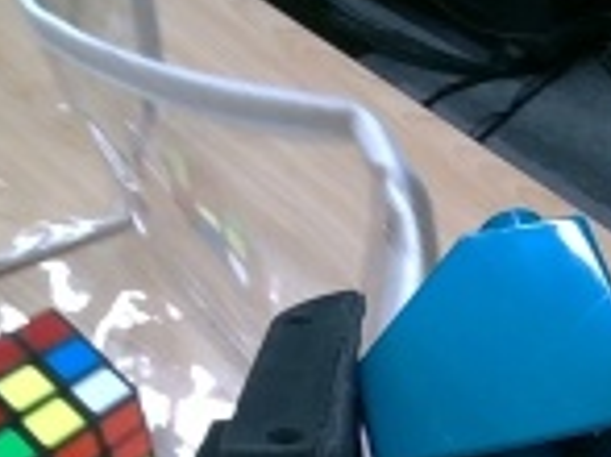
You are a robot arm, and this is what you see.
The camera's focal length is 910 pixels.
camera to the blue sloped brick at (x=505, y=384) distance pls That's 8.3cm.
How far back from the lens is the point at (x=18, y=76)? Around 56.1cm.
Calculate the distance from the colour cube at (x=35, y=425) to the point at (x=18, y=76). That's roughly 30.7cm.
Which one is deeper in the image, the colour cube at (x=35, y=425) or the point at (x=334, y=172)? The point at (x=334, y=172) is further.
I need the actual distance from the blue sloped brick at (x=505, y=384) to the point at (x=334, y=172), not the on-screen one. Around 43.2cm, point to point.
